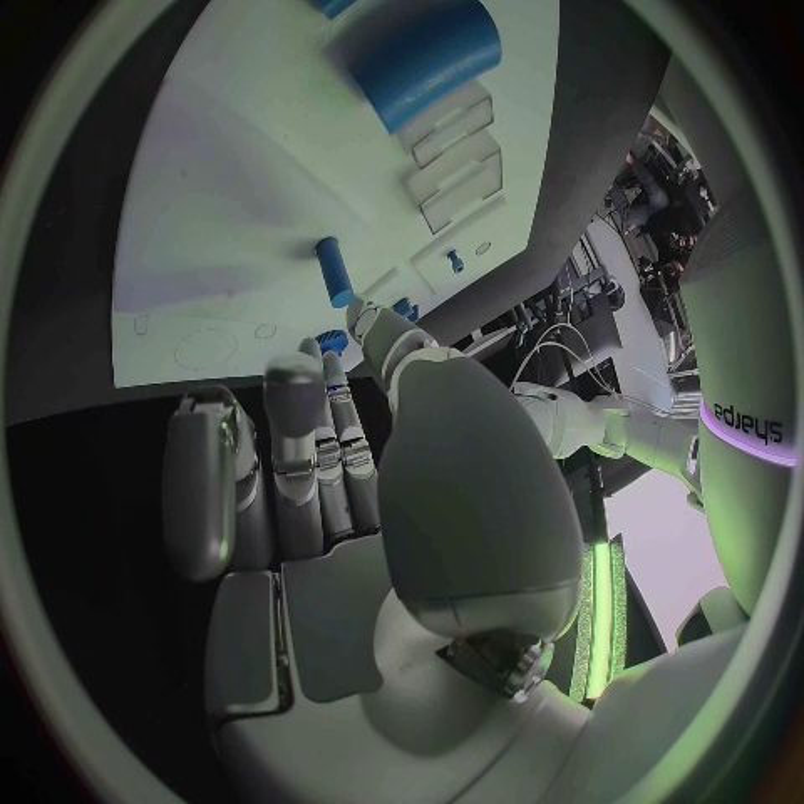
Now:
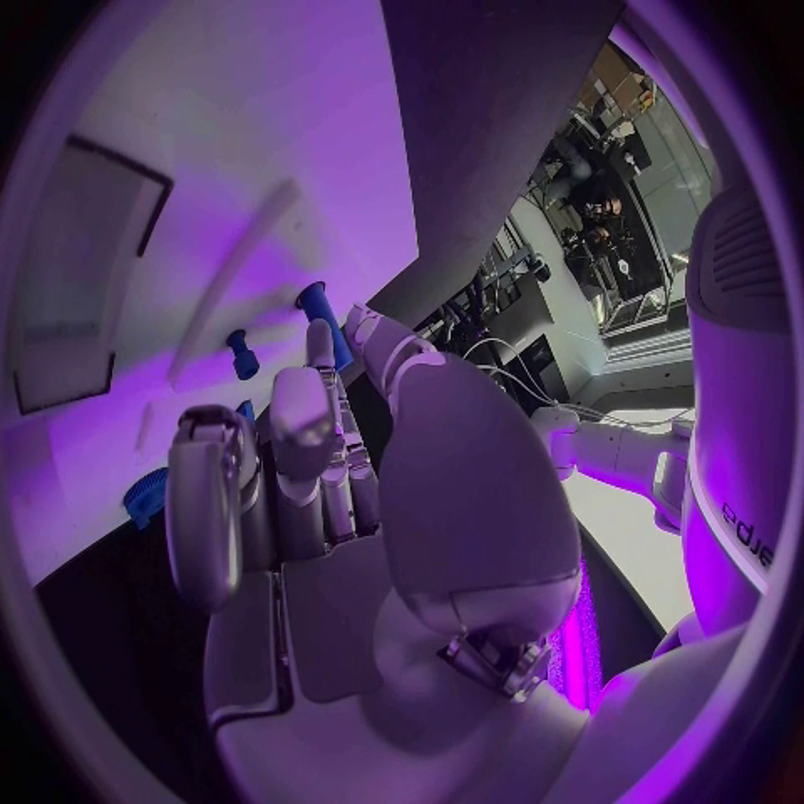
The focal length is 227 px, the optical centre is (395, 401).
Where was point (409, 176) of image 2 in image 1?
[534, 204]
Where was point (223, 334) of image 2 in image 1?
[447, 249]
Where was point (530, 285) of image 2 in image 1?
[602, 306]
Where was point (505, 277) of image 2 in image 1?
[578, 294]
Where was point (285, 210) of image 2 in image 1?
[494, 206]
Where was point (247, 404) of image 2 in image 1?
[415, 309]
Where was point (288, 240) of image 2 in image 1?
[489, 218]
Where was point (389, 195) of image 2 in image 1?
[524, 211]
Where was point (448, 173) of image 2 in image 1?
[550, 204]
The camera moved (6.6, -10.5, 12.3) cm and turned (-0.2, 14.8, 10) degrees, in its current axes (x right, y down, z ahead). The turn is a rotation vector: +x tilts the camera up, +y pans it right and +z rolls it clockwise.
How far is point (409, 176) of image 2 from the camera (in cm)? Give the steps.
Same point in image 1: (534, 204)
Lens distortion: too large to triangulate
Estimated depth ≈ 10.7 cm
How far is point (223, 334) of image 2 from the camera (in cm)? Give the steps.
Same point in image 1: (447, 249)
Lens distortion: too large to triangulate
Estimated depth ≈ 9.7 cm
